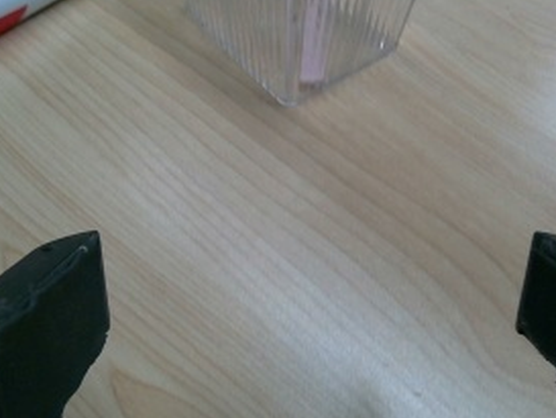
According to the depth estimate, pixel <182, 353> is 160 mm from the camera.
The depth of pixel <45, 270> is 73 mm.
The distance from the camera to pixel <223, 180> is 198 mm.
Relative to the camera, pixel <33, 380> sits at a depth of 64 mm.
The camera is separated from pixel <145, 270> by 175 mm.
